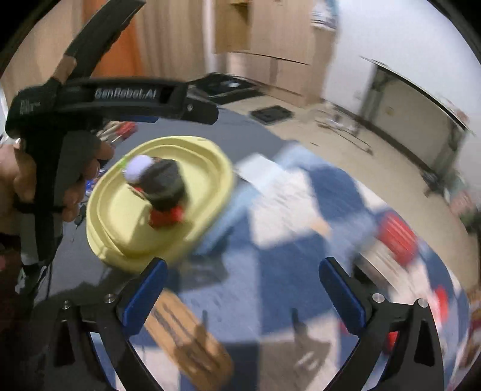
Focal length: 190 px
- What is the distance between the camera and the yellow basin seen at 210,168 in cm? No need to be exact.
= 31
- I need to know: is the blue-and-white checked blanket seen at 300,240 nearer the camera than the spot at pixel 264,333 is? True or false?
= False
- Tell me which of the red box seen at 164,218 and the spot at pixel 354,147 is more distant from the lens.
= spot at pixel 354,147
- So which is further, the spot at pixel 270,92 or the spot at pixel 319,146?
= spot at pixel 270,92
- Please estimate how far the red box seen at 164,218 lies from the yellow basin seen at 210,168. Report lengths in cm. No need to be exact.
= 11
